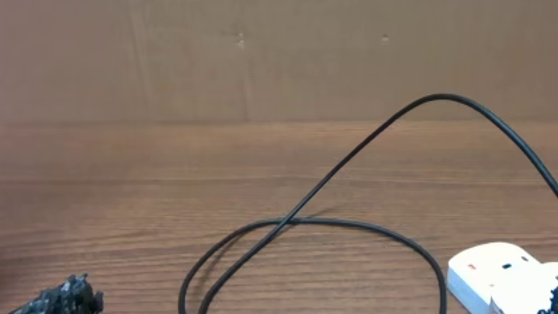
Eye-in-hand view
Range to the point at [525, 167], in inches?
approximately 18.6 inches
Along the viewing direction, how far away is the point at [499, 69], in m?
approximately 0.559 metres
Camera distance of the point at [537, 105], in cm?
approximately 57.0 centimetres
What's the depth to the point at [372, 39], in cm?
approximately 57.5 centimetres
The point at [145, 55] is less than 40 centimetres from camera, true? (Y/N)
N
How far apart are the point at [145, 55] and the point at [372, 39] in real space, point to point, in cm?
approximately 31.2 centimetres
